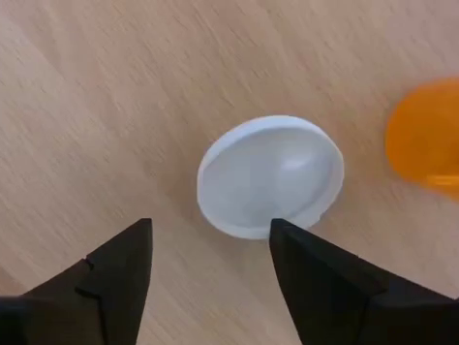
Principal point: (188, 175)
Relative to the point where the closed fingertips meet, find the position of the translucent orange medicine bottle along the camera axes x right, y down, z forward. Give the answer in millimetres.
(66, -34, -17)
